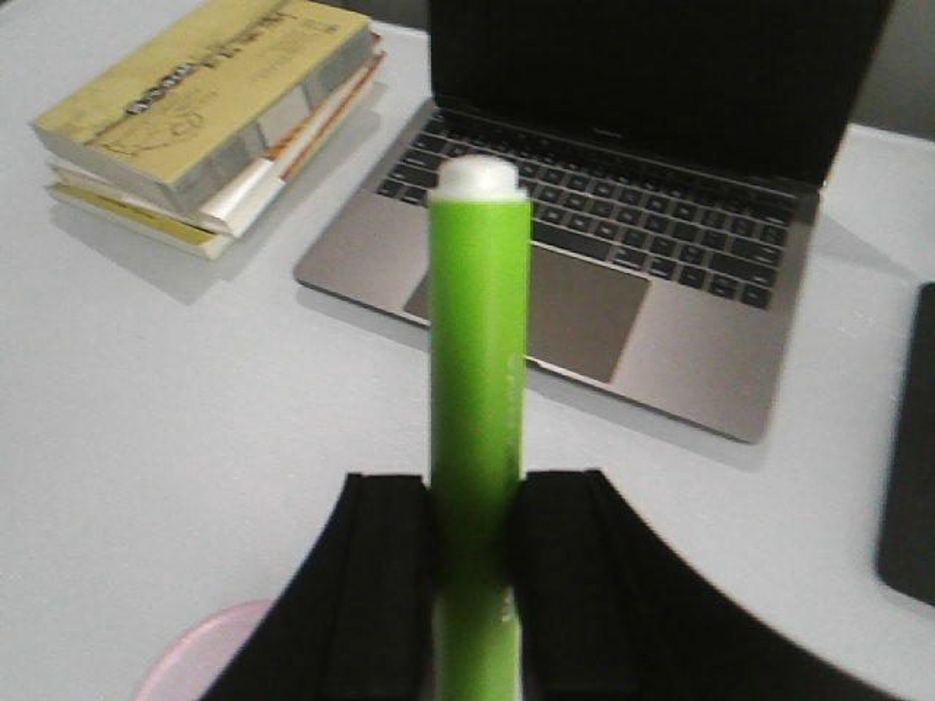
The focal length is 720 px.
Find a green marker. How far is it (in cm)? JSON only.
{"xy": [478, 211], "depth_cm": 9.5}
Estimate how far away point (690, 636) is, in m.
0.077
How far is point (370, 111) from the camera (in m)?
0.587
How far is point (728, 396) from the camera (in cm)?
40.1
